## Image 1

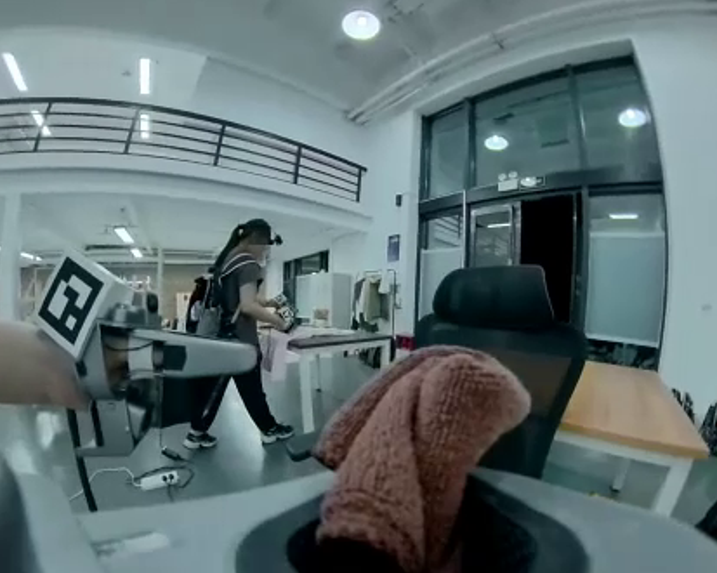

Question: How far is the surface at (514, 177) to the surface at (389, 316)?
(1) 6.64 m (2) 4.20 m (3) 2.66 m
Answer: 3

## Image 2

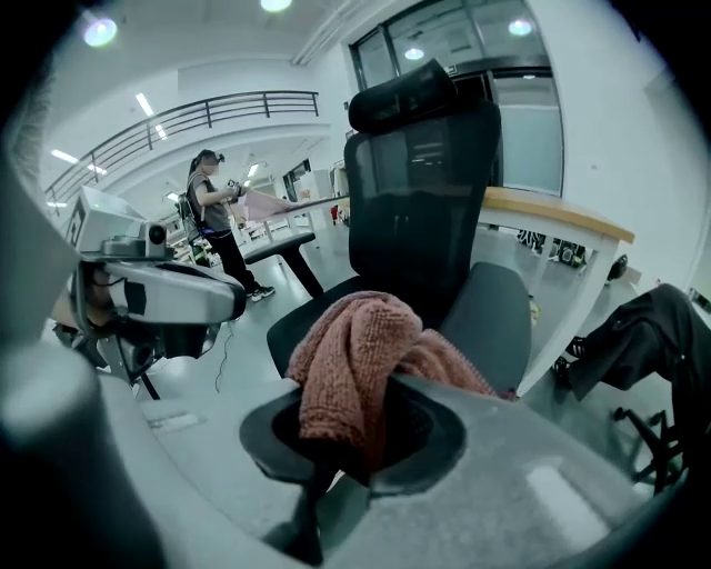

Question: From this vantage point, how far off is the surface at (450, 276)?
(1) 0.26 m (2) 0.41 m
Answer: 2

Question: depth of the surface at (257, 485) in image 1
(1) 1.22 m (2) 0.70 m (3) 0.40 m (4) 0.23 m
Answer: 1

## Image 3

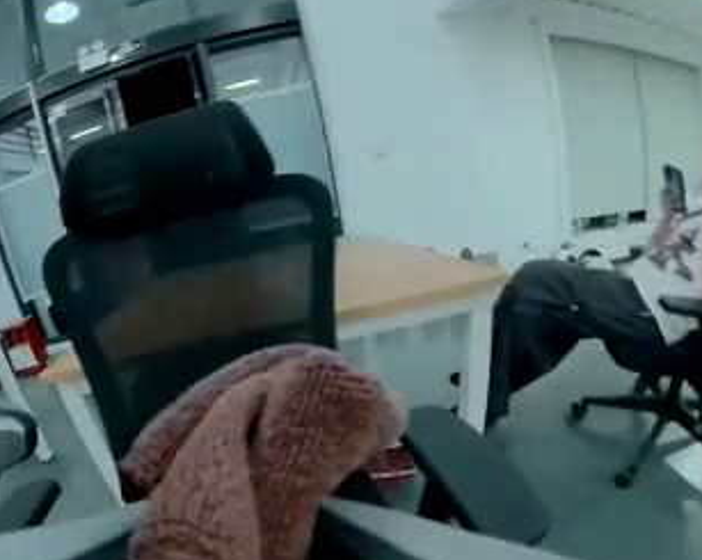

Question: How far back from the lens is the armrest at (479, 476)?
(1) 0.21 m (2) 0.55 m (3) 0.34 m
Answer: 3

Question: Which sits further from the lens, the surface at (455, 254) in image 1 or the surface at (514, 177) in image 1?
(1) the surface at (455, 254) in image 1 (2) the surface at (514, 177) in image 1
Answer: 1

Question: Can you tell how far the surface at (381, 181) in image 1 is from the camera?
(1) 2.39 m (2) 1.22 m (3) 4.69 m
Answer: 3

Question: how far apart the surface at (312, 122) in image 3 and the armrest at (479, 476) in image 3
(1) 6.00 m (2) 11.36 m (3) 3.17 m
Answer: 3

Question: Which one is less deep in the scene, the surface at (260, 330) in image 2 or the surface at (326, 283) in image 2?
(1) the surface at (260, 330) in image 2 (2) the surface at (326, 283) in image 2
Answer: 1

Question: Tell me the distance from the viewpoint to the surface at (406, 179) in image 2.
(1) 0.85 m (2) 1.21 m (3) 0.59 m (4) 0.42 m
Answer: 4

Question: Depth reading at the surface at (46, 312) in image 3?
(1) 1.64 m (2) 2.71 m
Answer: 2

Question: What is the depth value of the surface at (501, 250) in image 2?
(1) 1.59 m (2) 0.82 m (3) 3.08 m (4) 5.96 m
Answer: 1

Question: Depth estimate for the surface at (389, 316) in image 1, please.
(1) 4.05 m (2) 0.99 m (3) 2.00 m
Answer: 1

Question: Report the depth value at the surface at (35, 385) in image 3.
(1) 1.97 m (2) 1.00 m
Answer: 1

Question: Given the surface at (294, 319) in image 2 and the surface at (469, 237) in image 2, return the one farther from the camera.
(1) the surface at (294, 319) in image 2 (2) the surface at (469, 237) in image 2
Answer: 1

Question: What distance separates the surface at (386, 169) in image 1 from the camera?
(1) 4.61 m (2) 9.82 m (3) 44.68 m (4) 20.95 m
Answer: 1

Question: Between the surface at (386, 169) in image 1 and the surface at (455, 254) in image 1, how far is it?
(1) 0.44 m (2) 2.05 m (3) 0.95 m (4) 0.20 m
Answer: 2

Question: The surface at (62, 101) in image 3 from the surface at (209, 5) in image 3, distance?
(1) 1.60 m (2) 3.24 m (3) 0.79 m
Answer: 1

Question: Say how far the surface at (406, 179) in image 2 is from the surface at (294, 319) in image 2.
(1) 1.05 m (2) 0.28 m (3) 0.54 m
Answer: 3

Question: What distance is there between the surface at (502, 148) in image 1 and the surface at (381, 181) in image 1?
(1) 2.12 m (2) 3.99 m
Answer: 1

